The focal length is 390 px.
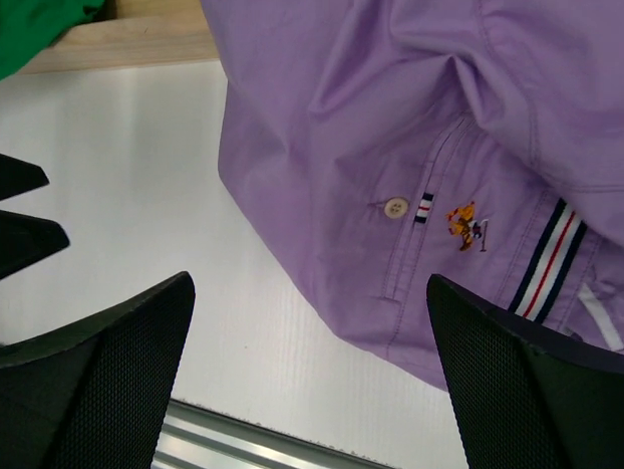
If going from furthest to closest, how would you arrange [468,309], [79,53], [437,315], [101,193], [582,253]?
[101,193], [79,53], [582,253], [437,315], [468,309]

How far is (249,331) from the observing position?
328 mm

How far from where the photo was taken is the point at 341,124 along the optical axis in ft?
0.67

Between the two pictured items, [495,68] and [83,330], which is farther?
[495,68]

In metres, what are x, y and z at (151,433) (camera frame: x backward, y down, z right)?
(-0.114, 0.058, -0.047)

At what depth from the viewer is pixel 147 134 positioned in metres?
0.37

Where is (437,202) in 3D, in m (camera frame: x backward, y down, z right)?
(-0.245, -0.020, 0.079)

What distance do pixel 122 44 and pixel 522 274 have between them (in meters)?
0.34

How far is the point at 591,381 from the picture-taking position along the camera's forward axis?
0.06 metres

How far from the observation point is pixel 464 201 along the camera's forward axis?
23.9 cm

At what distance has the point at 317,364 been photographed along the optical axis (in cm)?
30.3

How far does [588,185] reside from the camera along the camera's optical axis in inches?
6.54

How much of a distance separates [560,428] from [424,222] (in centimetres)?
18.8

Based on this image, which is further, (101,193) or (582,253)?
(101,193)

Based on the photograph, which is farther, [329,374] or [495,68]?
[329,374]

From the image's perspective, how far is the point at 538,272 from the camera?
8.55 inches

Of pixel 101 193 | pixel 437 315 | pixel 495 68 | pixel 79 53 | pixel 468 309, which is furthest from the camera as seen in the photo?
pixel 101 193

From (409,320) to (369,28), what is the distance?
6.99 inches

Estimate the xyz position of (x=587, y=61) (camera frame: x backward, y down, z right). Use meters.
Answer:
(-0.172, -0.077, 0.123)

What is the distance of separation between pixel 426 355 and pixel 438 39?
18.2 centimetres

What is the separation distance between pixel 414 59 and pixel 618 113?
3.75 inches

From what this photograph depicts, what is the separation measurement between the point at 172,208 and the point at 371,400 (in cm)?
23.5

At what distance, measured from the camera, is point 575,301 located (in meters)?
0.21
